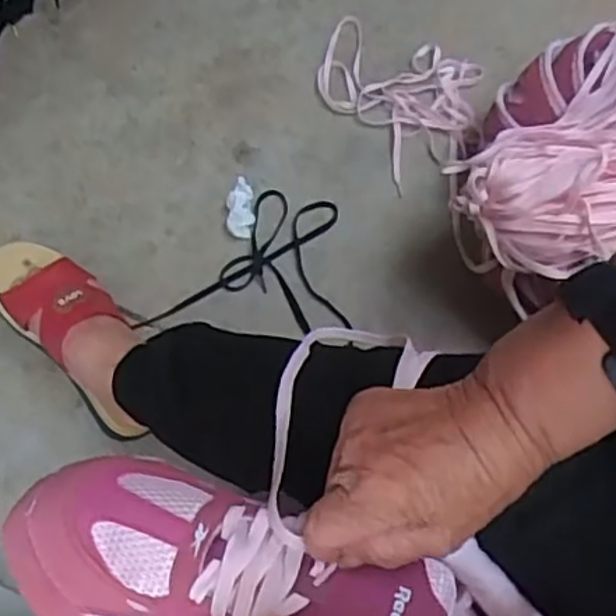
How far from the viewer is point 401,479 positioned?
0.322 m

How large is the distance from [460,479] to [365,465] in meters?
0.039

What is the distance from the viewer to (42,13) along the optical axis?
98.8cm

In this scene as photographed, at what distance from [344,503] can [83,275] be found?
495 mm

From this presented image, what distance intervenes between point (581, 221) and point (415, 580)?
1.269ft

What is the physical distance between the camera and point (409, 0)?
39.43 inches

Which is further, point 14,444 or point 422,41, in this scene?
point 422,41

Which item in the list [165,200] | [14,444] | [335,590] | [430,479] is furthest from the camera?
[165,200]

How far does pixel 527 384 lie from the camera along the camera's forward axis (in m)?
0.328

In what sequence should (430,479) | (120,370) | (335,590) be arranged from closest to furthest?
(430,479), (335,590), (120,370)

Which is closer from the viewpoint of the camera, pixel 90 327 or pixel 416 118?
pixel 90 327

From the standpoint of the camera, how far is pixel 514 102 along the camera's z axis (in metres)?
0.800

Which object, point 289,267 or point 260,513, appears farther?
point 289,267

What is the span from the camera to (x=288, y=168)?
35.32 inches

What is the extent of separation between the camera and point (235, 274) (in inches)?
33.18

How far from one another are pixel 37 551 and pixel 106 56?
729 millimetres

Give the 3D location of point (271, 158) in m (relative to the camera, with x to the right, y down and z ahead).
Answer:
(-0.042, -0.173, 0.900)

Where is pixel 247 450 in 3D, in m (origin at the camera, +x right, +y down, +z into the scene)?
(-0.044, 0.103, 0.566)

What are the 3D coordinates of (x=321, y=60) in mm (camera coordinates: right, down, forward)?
(16, -298, 940)

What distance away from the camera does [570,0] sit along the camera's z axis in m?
1.035

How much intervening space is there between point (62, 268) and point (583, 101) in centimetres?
52.1

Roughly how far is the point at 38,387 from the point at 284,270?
283 millimetres

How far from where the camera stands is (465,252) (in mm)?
830
